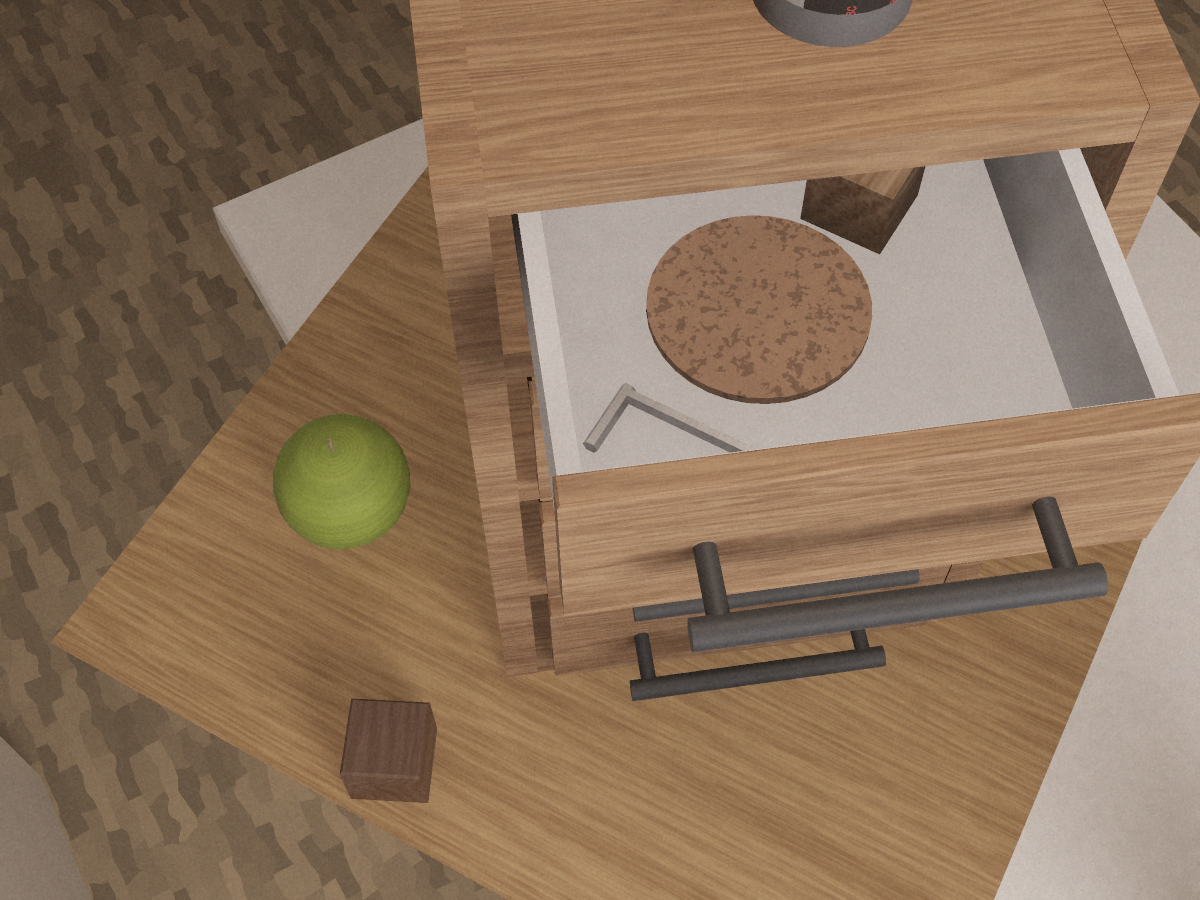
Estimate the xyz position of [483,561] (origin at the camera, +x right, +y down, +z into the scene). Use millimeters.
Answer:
(-69, 66, 895)

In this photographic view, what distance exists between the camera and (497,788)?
82.5cm

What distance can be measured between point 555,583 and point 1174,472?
0.323 m

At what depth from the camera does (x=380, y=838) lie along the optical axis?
1513 mm

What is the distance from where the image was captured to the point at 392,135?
1.067 metres

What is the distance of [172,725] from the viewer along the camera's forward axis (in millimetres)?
1575

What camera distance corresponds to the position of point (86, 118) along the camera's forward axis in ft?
6.587

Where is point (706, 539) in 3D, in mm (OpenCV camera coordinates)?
(34, 29, 491)

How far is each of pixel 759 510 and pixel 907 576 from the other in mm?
250

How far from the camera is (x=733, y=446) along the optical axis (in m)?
0.554

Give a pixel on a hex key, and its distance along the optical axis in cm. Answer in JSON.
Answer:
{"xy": [661, 413], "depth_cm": 56.2}

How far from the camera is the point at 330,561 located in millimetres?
896

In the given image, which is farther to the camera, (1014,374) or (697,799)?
(697,799)

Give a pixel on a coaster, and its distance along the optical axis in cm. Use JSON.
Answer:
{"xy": [759, 309], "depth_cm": 58.7}

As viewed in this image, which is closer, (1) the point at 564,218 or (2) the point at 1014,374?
(2) the point at 1014,374

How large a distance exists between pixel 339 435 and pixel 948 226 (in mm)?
386

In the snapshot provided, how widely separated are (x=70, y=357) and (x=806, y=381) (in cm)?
143.4

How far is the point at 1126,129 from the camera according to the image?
0.523 metres
